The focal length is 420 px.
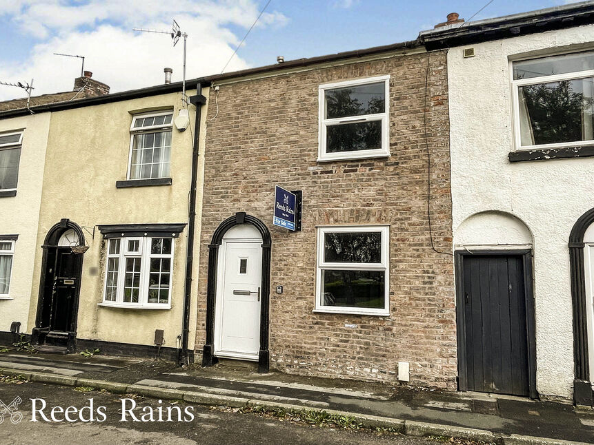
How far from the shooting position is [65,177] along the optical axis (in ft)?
34.3

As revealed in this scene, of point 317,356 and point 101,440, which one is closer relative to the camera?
point 101,440

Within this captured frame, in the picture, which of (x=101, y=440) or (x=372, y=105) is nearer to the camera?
(x=101, y=440)

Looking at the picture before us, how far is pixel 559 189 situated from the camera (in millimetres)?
6346

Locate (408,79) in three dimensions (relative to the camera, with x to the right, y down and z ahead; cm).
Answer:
(200, -256, 752)

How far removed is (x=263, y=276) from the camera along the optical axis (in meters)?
8.03

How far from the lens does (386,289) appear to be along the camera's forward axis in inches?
283

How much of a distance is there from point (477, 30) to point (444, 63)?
2.31 ft

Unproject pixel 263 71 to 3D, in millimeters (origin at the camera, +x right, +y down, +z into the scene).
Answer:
(-679, -3048, 8587)

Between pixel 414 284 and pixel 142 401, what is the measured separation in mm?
4637

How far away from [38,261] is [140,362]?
400 centimetres

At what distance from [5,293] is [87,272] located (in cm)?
274

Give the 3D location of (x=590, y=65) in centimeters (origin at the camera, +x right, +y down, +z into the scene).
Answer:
(467, -251, 664)

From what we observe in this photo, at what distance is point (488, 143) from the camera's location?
687 centimetres

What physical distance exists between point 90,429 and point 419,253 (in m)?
5.30

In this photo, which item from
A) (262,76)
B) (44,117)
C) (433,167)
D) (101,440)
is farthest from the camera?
(44,117)

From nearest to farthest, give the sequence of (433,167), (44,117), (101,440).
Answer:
(101,440) → (433,167) → (44,117)

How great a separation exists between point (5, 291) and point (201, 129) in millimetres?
6600

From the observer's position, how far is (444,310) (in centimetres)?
675

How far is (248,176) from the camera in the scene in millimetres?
8508

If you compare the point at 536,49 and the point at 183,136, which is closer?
the point at 536,49

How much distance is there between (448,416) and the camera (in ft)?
18.0

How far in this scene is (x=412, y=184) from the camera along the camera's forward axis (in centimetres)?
722
